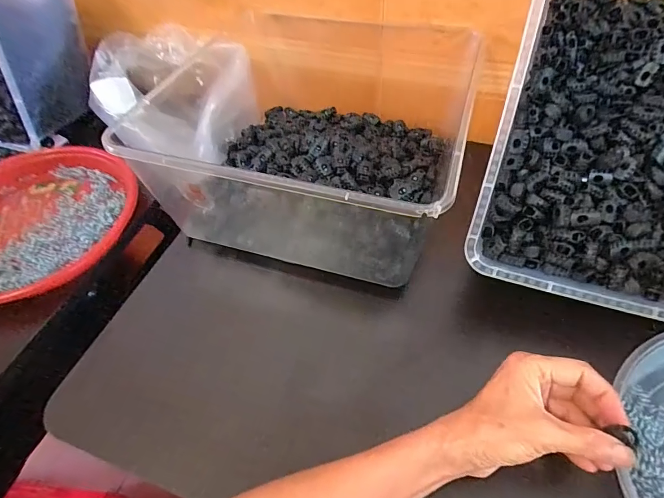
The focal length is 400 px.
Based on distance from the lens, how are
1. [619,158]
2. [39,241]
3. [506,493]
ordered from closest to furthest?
[619,158] → [506,493] → [39,241]

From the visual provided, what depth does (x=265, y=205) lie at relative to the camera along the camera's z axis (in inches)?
16.62

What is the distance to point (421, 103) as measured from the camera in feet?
1.750

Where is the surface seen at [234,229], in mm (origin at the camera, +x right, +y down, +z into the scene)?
(-107, -21, 440)

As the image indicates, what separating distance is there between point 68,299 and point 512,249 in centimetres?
45.2

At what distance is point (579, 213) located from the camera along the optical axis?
33.7 cm

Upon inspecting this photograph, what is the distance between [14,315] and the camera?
41.2 cm

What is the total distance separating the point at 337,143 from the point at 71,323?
361mm

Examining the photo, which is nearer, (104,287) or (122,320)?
(122,320)

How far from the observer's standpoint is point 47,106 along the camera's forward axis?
1.931 feet

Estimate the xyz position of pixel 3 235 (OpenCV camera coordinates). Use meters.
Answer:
(-0.407, -0.017, 0.498)

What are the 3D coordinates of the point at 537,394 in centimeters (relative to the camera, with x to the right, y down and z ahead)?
(14.4, 10.2, 28.0)

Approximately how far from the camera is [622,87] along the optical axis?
37.4cm

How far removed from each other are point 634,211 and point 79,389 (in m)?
0.526

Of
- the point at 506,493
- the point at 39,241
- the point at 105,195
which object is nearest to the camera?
the point at 506,493

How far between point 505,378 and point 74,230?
1.588 feet

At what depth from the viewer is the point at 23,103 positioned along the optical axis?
1.790ft

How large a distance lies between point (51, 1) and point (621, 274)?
0.792 metres

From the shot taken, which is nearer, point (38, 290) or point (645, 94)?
point (645, 94)

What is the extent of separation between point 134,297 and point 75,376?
9.0cm

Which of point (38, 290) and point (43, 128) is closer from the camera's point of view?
point (38, 290)

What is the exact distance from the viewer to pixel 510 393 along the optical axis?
0.282 meters

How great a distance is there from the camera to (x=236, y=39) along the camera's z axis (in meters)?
0.558
